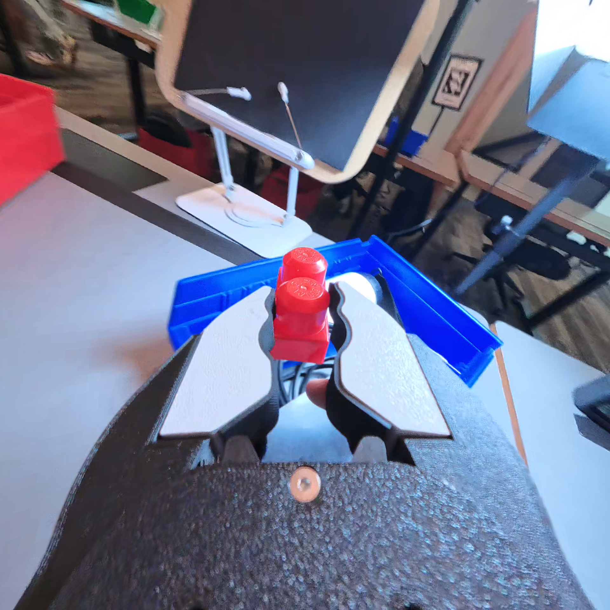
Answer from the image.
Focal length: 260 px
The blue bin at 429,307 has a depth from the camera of 13.5 inches.
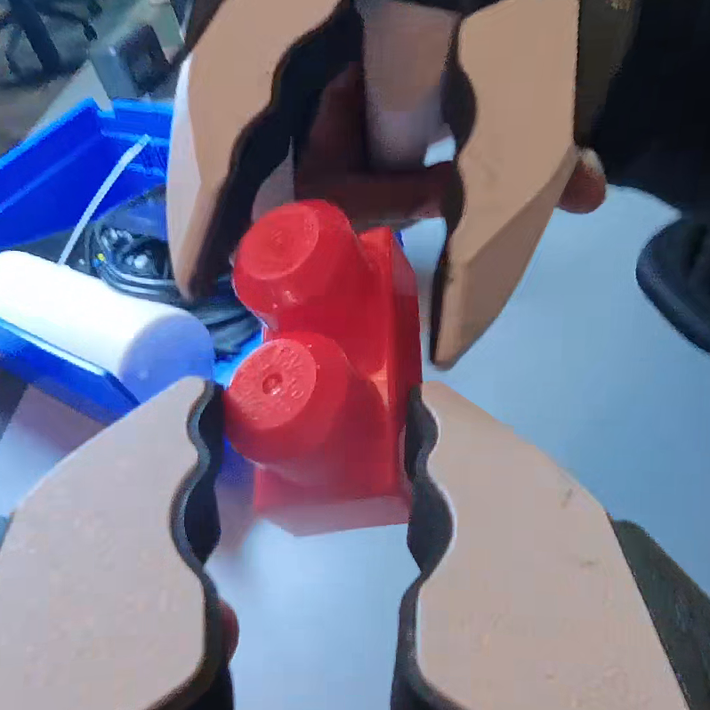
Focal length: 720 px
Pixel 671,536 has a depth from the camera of 12.6 inches.
